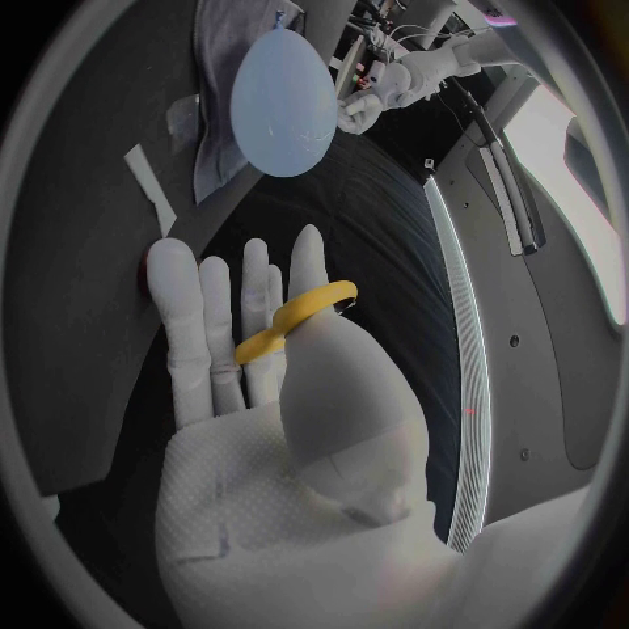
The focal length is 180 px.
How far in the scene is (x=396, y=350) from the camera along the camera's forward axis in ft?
3.12

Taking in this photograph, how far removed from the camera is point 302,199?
1023mm

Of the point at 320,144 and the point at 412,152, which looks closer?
the point at 320,144

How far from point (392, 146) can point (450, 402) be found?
112.33 inches

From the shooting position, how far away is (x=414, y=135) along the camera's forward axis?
186.9 centimetres

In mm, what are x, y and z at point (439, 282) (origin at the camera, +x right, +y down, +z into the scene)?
(1246, -242, 1424)

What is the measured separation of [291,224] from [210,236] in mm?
621

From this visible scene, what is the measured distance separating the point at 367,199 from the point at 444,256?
1098mm

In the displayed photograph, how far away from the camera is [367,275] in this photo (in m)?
1.04

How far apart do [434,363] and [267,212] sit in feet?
4.32

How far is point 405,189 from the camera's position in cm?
185.0

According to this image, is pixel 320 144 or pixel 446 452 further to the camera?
pixel 446 452

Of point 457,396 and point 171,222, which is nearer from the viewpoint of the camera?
point 171,222

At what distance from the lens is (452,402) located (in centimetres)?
98.7

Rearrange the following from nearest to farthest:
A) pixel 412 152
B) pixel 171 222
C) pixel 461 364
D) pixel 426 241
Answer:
pixel 171 222 → pixel 461 364 → pixel 426 241 → pixel 412 152

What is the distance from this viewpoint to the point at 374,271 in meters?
1.07

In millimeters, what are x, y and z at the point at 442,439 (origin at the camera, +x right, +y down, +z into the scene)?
(867, 662, 854)

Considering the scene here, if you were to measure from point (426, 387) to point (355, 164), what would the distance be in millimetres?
1704

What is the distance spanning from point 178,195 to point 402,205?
2033mm

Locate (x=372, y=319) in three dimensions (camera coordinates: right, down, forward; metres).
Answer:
(0.351, 0.024, 0.954)

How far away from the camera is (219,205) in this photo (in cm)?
33.4

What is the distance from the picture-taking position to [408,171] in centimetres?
224.4

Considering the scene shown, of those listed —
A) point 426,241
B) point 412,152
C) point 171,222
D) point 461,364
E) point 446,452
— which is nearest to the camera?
point 171,222
